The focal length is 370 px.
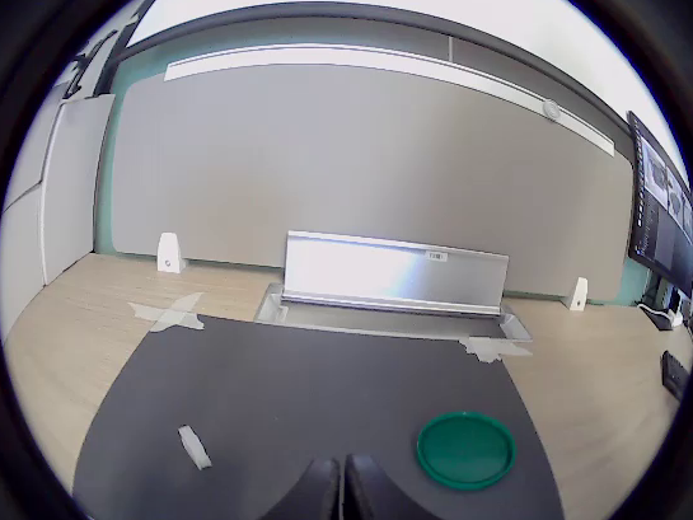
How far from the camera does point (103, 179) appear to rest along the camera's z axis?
19.37 inches

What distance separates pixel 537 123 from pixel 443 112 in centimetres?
16.4

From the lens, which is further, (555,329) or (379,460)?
(555,329)

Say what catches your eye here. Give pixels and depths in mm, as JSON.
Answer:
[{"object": "tiny white terminal", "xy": [192, 446], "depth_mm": 187}, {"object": "flat round green lid", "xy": [464, 449], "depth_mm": 232}]

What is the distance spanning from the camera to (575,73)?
1.250 ft

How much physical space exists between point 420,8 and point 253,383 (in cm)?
52.9

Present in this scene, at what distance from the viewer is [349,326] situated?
17.54 inches

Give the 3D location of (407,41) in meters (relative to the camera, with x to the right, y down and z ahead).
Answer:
(0.091, -0.341, 0.429)

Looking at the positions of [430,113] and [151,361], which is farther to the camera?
[430,113]

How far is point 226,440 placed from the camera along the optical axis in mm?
221

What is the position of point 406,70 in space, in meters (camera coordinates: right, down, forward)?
(0.079, -0.261, 0.411)

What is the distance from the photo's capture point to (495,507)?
0.549 ft

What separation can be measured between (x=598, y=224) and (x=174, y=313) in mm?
685

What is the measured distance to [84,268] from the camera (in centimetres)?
45.0

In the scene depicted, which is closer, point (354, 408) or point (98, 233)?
point (354, 408)

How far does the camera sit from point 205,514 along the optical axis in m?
0.14

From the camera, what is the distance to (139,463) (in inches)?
6.43

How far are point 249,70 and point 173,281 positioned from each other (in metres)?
0.32
